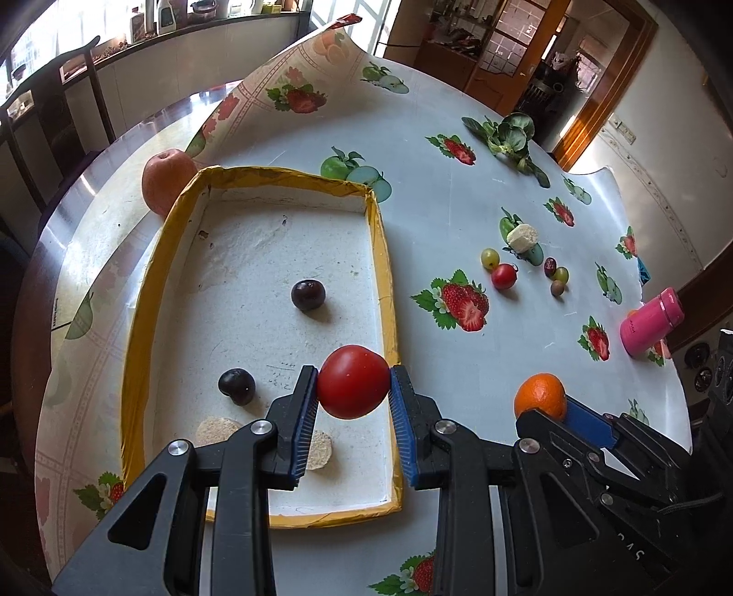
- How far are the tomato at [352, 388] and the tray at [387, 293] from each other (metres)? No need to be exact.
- Just about 0.13 m.
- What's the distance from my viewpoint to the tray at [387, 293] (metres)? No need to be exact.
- I'd say 0.22 m.
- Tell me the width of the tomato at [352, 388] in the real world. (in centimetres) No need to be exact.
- Approximately 3 cm.
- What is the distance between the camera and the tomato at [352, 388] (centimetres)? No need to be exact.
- The tomato at [352, 388] sits about 11 cm away.
